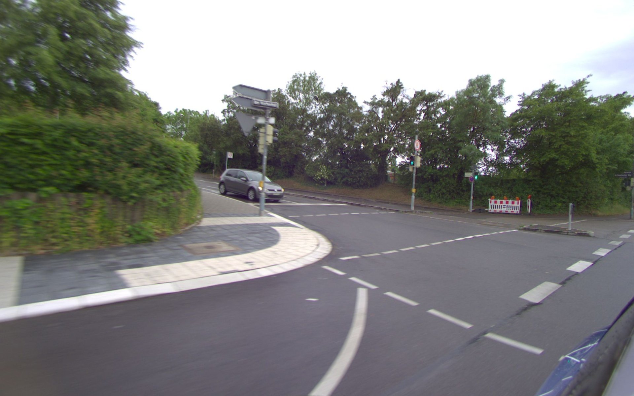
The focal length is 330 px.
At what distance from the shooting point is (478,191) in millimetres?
26788

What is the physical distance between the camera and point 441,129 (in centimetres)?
2696

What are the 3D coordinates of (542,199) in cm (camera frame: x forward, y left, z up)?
(2534, -1773, -41)

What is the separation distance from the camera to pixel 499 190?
2629 cm

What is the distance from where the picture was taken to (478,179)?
26.3 meters

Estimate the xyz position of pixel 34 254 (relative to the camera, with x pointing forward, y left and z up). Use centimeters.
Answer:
(555, 472, -98)

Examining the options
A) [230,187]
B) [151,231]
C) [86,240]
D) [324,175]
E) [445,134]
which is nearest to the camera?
[86,240]

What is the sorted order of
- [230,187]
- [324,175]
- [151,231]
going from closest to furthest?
1. [151,231]
2. [230,187]
3. [324,175]

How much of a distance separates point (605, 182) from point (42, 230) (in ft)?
118

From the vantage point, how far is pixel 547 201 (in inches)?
997

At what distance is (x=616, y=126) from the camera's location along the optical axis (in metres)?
29.5

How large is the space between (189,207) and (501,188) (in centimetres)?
2547

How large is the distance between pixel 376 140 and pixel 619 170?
22.9 meters

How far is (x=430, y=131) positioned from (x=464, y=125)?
2.51 m

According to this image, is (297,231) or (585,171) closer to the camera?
(297,231)

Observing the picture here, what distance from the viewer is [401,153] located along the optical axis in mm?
33269

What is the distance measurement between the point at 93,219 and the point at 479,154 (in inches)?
1032

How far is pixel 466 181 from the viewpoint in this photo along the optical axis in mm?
26989

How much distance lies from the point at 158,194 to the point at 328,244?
4013 mm

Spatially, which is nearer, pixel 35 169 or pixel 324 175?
pixel 35 169

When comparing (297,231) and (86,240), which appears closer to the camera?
(86,240)

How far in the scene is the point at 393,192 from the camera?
3008 centimetres

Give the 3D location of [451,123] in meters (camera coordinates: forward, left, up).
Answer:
(27.34, -11.60, 5.66)
